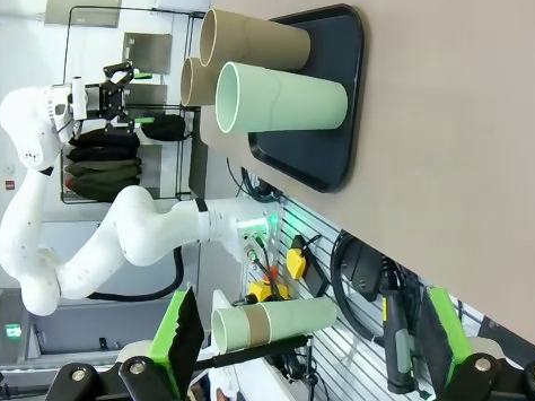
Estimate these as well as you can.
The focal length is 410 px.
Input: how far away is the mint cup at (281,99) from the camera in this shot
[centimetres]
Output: 47.8 cm
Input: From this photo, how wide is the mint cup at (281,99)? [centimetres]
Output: 7.3 cm
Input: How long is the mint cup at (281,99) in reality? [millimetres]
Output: 175 mm
